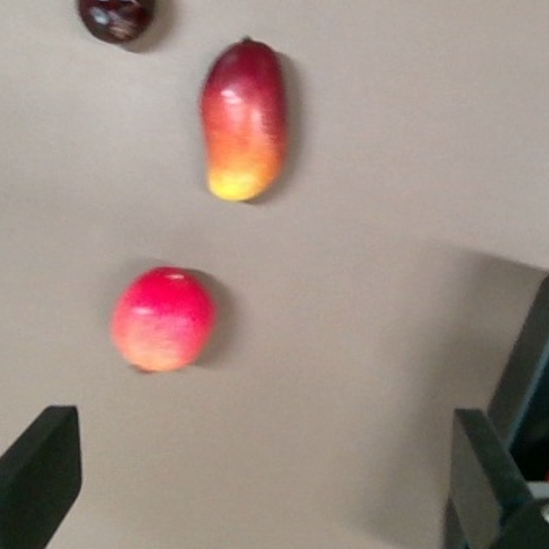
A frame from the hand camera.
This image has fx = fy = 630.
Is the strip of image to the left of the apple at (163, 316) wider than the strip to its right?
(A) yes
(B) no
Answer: (B)
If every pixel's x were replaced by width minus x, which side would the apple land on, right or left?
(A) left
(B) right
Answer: (B)
